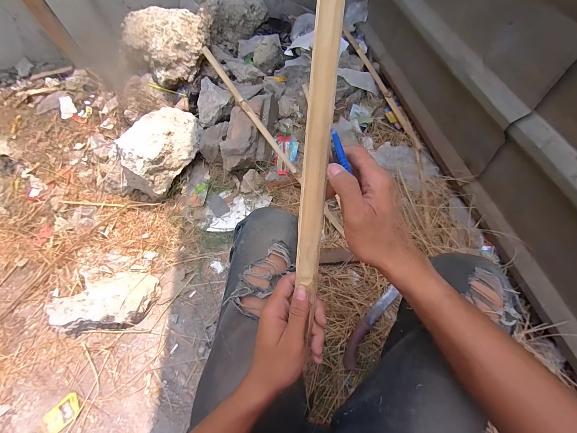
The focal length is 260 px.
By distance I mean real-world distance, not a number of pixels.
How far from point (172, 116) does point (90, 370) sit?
0.92 metres

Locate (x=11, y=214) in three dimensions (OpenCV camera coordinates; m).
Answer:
(-1.088, -0.009, 1.031)

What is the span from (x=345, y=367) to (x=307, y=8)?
1591 millimetres

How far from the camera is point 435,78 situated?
91.8cm

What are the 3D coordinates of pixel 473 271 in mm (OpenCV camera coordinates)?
(232, 69, 330)

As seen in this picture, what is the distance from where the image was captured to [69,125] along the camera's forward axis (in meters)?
1.24

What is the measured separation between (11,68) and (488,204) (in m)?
2.27

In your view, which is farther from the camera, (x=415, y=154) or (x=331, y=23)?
(x=415, y=154)

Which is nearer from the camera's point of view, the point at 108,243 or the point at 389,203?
the point at 389,203

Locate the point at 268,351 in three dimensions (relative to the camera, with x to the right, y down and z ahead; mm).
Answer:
(-22, 150, 292)

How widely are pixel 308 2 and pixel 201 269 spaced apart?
1.38 meters

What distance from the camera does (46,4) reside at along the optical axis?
1.16 metres

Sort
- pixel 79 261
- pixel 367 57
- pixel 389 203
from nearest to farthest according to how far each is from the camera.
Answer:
1. pixel 389 203
2. pixel 79 261
3. pixel 367 57

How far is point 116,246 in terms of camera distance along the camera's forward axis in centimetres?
96.9

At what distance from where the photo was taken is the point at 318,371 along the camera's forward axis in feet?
2.35

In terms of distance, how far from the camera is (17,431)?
0.72m

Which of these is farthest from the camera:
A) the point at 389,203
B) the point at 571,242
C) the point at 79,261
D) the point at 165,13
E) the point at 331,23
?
the point at 165,13

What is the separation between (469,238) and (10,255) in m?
1.59

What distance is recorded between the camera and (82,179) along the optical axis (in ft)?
3.48

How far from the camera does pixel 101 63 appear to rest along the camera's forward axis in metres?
1.38

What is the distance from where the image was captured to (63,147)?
116.9cm

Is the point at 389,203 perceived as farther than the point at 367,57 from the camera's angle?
No

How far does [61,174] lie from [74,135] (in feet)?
0.71
